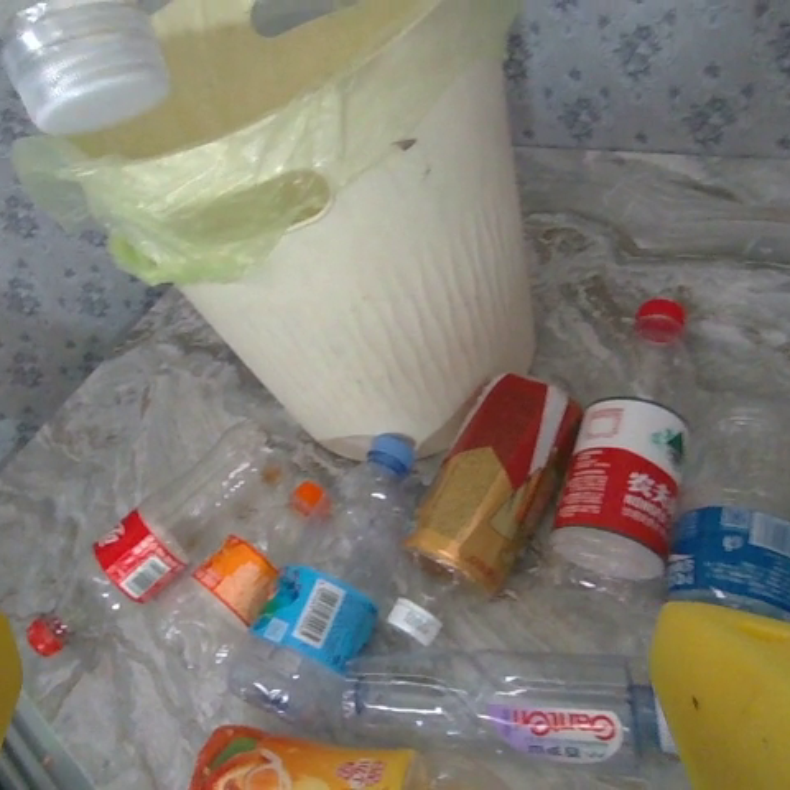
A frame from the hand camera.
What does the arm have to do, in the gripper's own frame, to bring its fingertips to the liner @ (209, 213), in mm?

The gripper should go 55 millimeters to the left, 22 millimeters up and 235 millimeters forward.

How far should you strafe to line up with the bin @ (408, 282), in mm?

I'd say 45 millimeters to the right.

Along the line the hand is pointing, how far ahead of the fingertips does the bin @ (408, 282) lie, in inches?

That'd be 11.0 inches.

